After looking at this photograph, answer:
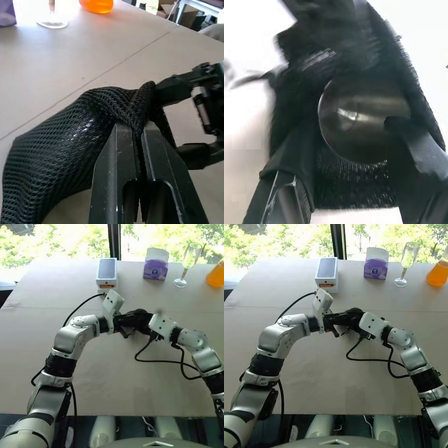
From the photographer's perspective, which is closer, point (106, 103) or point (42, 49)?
point (106, 103)

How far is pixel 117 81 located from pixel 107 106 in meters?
0.19

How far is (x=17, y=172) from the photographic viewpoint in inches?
5.40

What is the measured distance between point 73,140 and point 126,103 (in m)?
0.04

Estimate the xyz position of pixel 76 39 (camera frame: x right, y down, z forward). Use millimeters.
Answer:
(-71, -145, 367)

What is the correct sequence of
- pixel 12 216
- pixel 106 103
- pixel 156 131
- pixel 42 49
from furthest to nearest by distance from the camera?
pixel 42 49, pixel 12 216, pixel 106 103, pixel 156 131

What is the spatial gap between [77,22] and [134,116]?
0.42m

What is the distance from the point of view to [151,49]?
40.2cm

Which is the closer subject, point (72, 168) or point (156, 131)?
point (156, 131)

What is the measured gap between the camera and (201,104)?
159 millimetres

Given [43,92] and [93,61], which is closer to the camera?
[43,92]

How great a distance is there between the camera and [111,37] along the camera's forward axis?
40.7 cm

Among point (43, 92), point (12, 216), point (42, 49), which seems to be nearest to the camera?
point (12, 216)

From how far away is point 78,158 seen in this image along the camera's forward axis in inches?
4.41

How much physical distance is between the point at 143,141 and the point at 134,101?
0.101ft

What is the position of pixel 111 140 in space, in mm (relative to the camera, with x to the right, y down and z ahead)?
(0, 12, 77)

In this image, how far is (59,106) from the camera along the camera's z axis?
8.96 inches

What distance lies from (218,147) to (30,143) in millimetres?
145

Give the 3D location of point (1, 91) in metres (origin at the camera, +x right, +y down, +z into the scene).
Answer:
(-0.137, -0.025, 0.226)

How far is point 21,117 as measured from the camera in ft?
0.67

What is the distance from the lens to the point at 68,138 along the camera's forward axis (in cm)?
11.7

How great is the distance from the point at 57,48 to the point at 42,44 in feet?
0.09

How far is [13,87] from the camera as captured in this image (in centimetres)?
23.5
